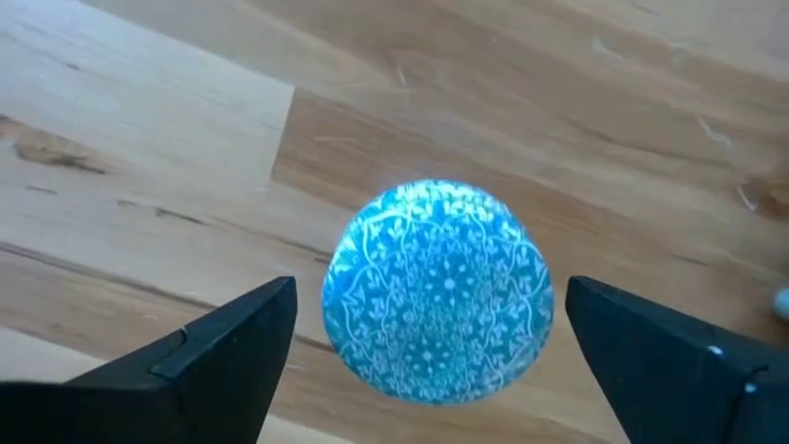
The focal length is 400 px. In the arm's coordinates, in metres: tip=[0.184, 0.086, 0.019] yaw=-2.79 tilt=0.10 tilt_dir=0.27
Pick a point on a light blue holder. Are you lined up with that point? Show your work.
Light blue holder: pixel (439, 294)
Going straight down, the gripper lands at: (439, 291)
Offset right in the picture ≈ 0.000 m
Offset up in the picture ≈ 0.003 m
Picture right, in the arm's axes = (cos(yaw), sin(yaw)) = (cos(-2.79), sin(-2.79)) = (-0.939, -0.344)
Picture up, in the arm's axes = (-sin(yaw), cos(yaw)) = (0.344, -0.939)
Move = offset right × picture right + offset up × picture up = 0.000 × (-0.939, -0.344) + 0.003 × (0.344, -0.939) = (0.001, -0.003) m
Goal = tip + move = (0.184, 0.086) + (0.001, -0.003) = (0.185, 0.083) m
Distance to move = √(0.001² + (-0.003)²) = 0.003 m
Lined up (within 0.02 m)? 0.003 < 0.02, so yes
